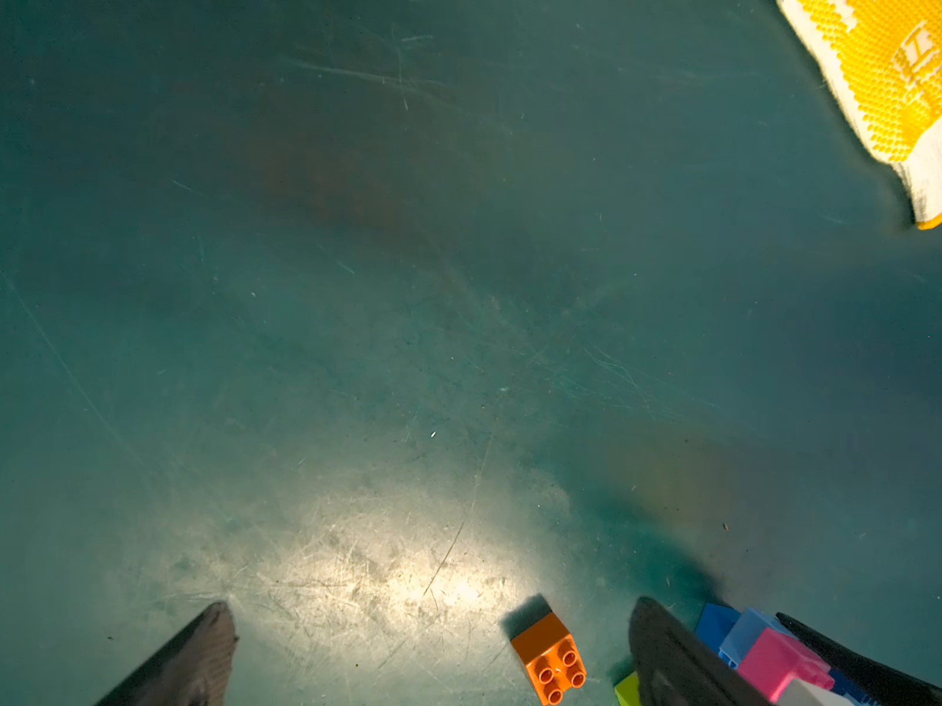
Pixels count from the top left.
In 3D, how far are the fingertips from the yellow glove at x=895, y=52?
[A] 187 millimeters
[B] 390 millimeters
[B]
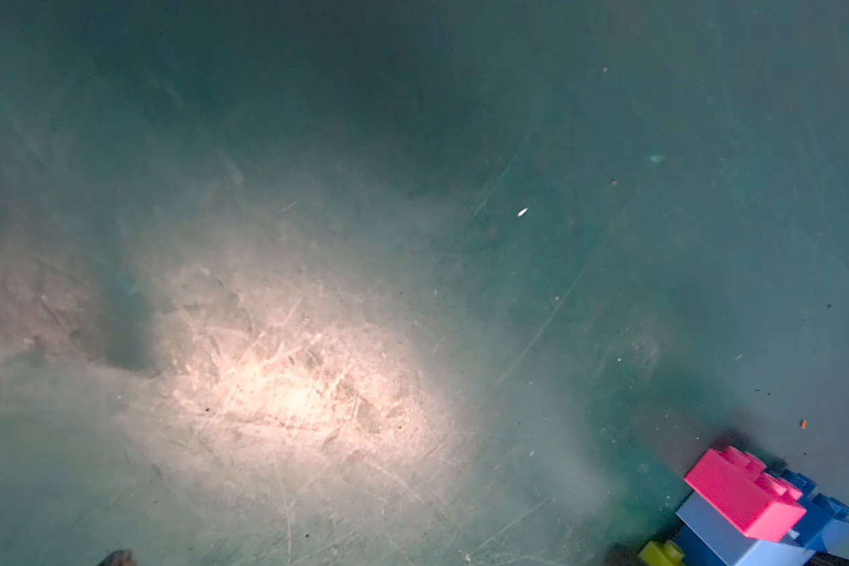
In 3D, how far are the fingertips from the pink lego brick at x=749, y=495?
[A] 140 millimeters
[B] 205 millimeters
[B]
